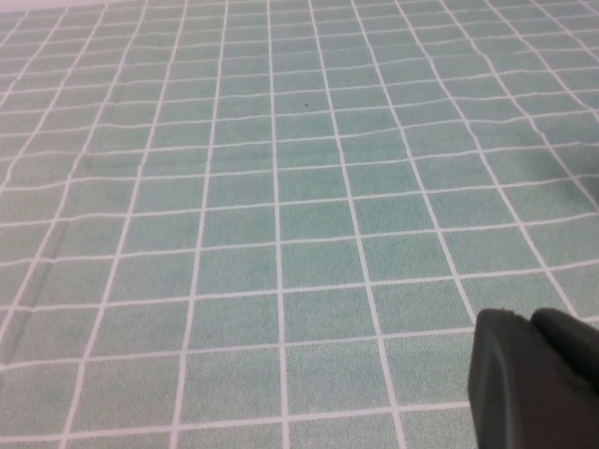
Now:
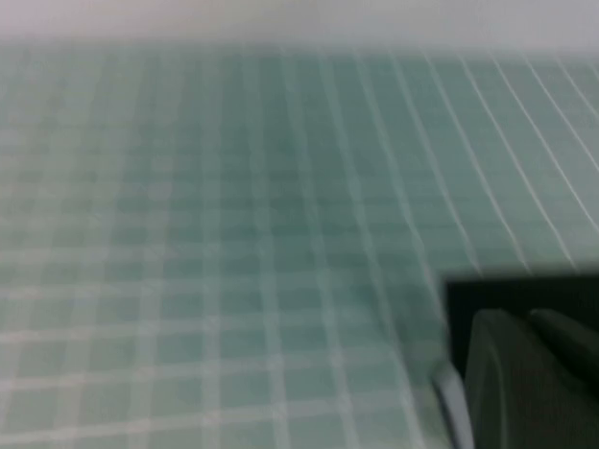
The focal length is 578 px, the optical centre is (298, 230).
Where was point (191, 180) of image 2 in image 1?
[309, 88]
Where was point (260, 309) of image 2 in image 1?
[401, 177]
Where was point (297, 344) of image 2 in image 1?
[452, 205]
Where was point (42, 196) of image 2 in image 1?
[155, 108]
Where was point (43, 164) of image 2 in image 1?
[157, 88]
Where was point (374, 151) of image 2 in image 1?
[519, 51]
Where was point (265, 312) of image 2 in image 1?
[407, 180]
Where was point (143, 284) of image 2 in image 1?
[261, 164]
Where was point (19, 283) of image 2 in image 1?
[128, 169]
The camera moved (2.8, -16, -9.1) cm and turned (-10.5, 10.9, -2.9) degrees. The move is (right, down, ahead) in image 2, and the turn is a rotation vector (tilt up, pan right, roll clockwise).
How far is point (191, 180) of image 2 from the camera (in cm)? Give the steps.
Match in image 1: (309, 88)
Lens distortion: small
Without the rotation = (309, 88) rotated by (10.5, -10.9, 2.9) degrees = (206, -36)
Parallax in y = -36 - 180 = -216 px
Pixels from centre = -36 - 230 = -266 px
Depth = (focal length * move down - pixels from centre * move ahead) / parallax = (578 * (-16) - (-266) * (-9.1)) / (-216) = (-9248 - 2420.6) / (-216) = -11668.6 / (-216) = 54.0 cm
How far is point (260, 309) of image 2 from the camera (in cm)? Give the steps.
Match in image 1: (401, 177)
Lens distortion: small
Without the rotation = (401, 177) rotated by (10.5, -10.9, 2.9) degrees = (297, 71)
Parallax in y = 71 - 309 = -238 px
Pixels from centre = 71 - 230 = -159 px
Depth = (focal length * move down - pixels from centre * move ahead) / parallax = (578 * (-16) - (-159) * (-9.1)) / (-238) = (-9248 - 1446.9) / (-238) = -10694.9 / (-238) = 44.9 cm
